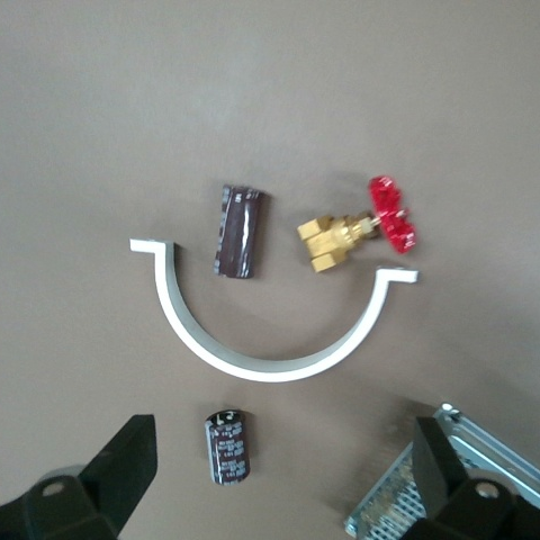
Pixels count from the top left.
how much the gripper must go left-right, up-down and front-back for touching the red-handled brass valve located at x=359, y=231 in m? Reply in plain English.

Your fingertips get to the red-handled brass valve located at x=359, y=231 if you move the hand 0.041m right, 0.080m up and 0.129m forward.

